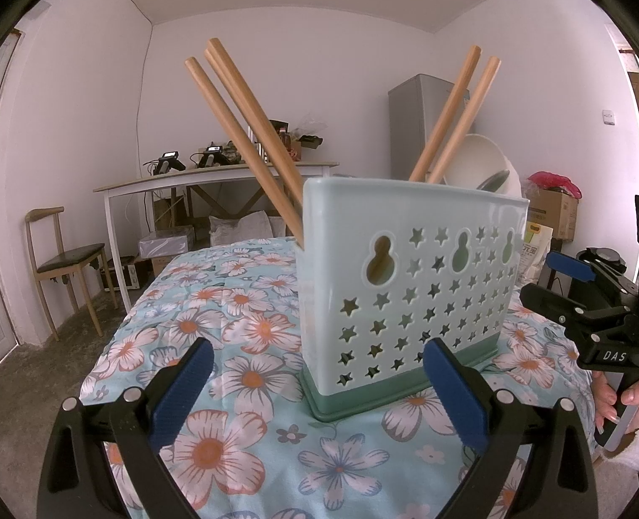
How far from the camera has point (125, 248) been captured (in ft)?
6.137

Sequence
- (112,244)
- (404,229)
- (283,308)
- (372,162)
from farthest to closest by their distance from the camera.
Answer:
(372,162), (112,244), (283,308), (404,229)

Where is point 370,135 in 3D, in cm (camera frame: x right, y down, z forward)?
(50.2, -122.4, 231.3)

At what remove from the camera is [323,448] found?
0.115 meters

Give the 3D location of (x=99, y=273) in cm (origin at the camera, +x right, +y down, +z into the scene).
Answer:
(-160.2, 8.3, 137.5)

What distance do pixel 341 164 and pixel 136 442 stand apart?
8.191ft

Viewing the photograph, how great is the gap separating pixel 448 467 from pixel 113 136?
103.36 inches

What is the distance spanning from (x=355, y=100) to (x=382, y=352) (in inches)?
103.50

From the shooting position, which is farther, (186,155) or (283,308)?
(186,155)

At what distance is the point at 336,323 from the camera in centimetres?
12.6

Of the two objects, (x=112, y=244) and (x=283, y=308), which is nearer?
(x=283, y=308)

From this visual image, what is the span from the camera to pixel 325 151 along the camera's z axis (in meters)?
2.278

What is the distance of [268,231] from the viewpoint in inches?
65.75

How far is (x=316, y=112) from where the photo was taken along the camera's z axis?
2.161 m

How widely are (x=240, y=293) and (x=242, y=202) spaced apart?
6.494ft

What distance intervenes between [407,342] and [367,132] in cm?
254.8

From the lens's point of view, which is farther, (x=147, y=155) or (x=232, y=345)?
(x=147, y=155)

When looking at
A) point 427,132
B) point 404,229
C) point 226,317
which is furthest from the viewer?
point 427,132

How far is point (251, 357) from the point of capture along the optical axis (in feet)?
0.629

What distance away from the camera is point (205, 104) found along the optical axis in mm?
1959

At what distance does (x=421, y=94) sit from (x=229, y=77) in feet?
7.322

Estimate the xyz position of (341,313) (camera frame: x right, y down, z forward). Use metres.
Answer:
(0.011, 0.026, 0.125)

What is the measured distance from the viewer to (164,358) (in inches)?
6.80
